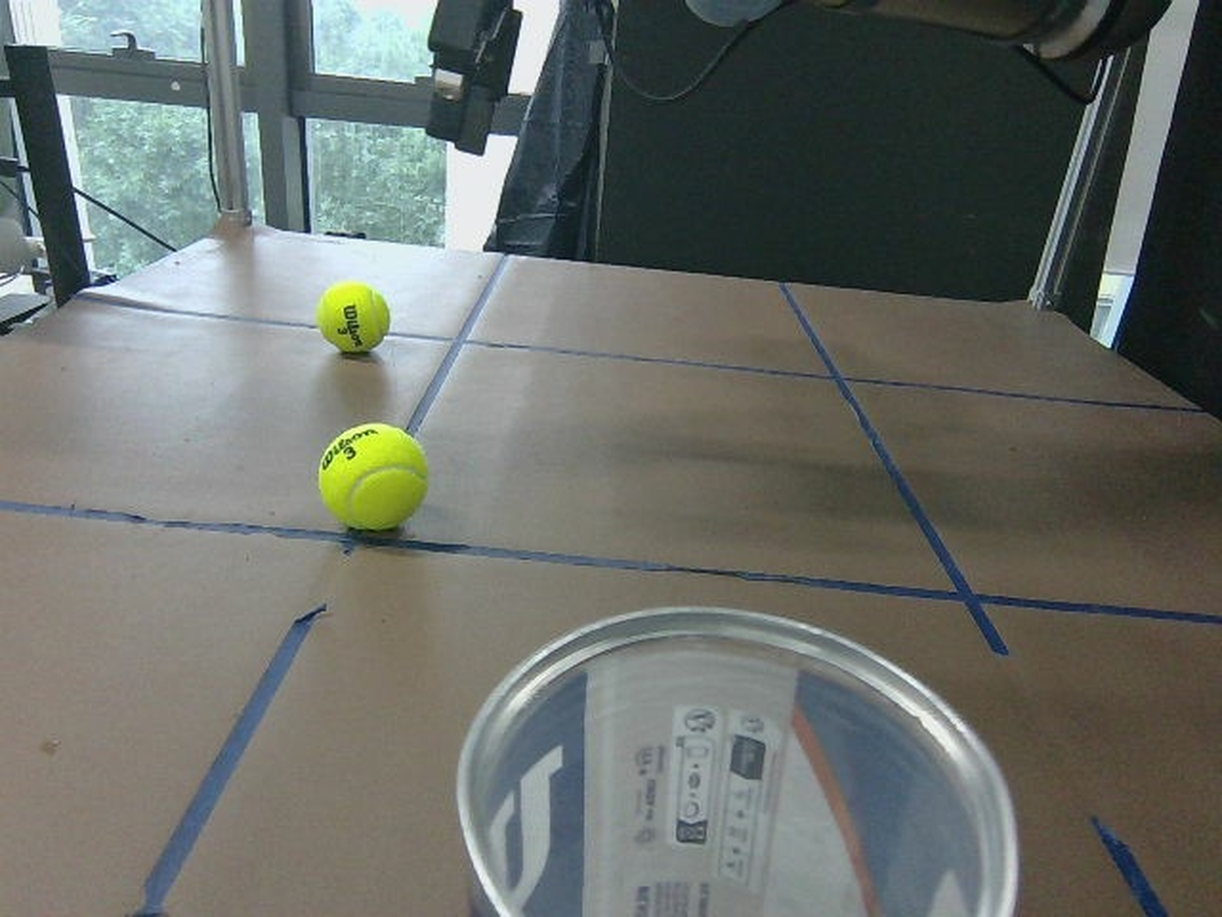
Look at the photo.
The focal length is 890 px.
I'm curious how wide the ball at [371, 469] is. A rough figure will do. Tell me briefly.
0.06 m

